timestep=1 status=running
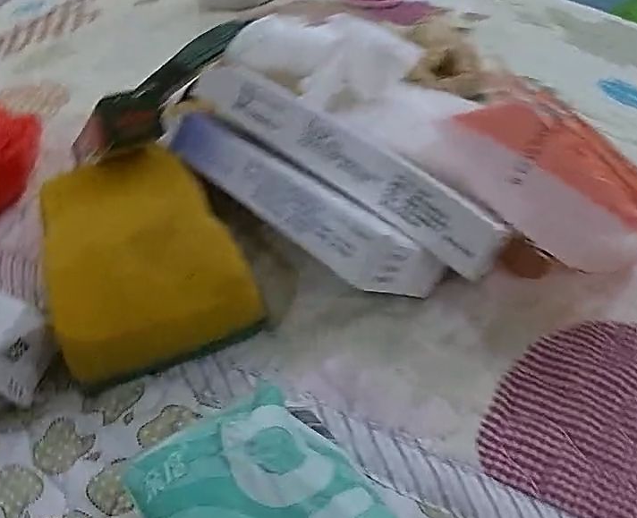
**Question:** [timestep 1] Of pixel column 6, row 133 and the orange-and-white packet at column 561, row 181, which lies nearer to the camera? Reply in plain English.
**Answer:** Closer: the orange-and-white packet at column 561, row 181

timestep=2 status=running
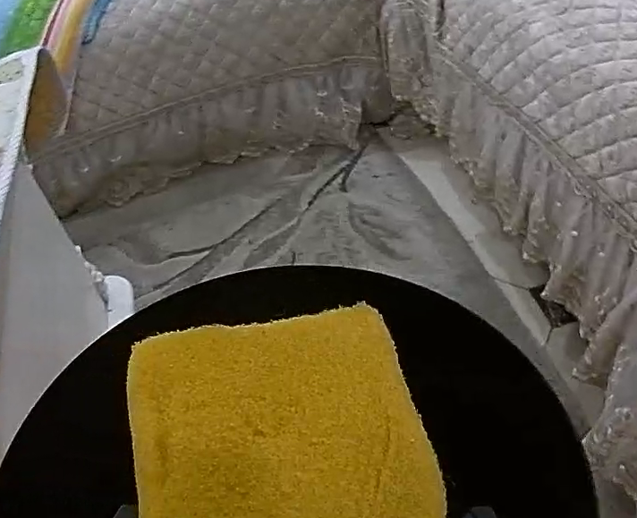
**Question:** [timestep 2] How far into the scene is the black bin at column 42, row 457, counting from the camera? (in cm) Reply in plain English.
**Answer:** Roughly 17.1 cm.

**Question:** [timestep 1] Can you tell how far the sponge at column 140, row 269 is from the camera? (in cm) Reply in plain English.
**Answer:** Depth: 16.5 cm.

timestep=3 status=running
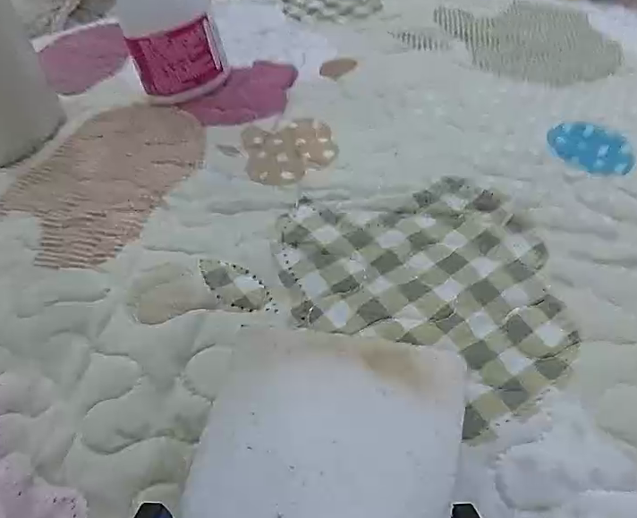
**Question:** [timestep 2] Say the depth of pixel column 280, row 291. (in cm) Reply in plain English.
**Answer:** About 20.7 cm.

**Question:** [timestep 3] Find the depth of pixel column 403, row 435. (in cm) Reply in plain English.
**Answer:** Looks like 10.2 cm.

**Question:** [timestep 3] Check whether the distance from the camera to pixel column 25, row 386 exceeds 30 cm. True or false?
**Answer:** false

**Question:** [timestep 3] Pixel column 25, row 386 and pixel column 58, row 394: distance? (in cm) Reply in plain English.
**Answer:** I'd say 1.7 cm.

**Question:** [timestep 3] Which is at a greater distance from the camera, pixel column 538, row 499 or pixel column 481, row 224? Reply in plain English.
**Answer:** I'd go with pixel column 481, row 224.

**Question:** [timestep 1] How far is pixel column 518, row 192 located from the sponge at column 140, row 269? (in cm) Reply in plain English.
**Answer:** It comes to 12.0 cm.

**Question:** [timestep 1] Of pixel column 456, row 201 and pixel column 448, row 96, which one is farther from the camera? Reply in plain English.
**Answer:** The more distant is pixel column 448, row 96.

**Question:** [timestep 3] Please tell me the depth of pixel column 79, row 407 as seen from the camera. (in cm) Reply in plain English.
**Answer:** Roughly 16.4 cm from the viewpoint.

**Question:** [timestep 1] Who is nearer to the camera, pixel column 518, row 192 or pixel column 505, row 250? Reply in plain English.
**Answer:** Pixel column 518, row 192 is the nearer one.

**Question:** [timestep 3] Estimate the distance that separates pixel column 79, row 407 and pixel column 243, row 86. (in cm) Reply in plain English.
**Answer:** Approximately 19.2 cm.

